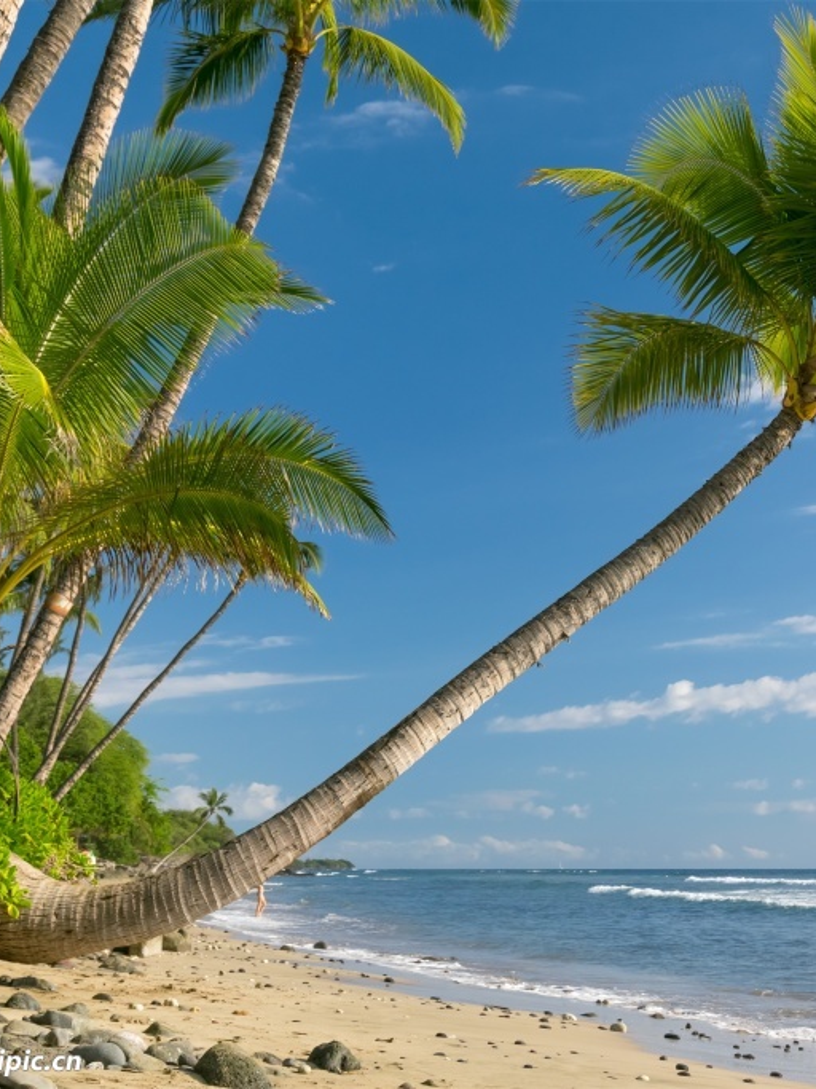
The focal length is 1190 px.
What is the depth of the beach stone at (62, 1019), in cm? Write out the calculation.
Edge pixels: (33, 1015), (87, 1025)
True span ≈ 30.6 cm
Span in pixels = √((87 - 33)² + (1025 - 1015)²) = 55 px
Depth = focal length × true span / span in pixels = 1190 × 30.6 / 55 = 662.1 cm
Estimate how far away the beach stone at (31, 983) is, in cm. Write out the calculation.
Edge pixels: (7, 980), (55, 986)
True span ≈ 35.0 cm
Span in pixels = √((55 - 7)² + (986 - 980)²) = 48 px
Depth = focal length × true span / span in pixels = 1190 × 35.0 / 48 = 867.7 cm
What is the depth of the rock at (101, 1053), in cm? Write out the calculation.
Edge pixels: (71, 1050), (126, 1058)
True span ≈ 28.8 cm
Span in pixels = √((126 - 71)² + (1058 - 1050)²) = 56 px
Depth = focal length × true span / span in pixels = 1190 × 28.8 / 56 = 612.0 cm
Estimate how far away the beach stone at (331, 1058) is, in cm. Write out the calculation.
Edge pixels: (309, 1052), (361, 1066)
True span ≈ 33.1 cm
Span in pixels = √((361 - 309)² + (1066 - 1052)²) = 54 px
Depth = focal length × true span / span in pixels = 1190 × 33.1 / 54 = 729.4 cm
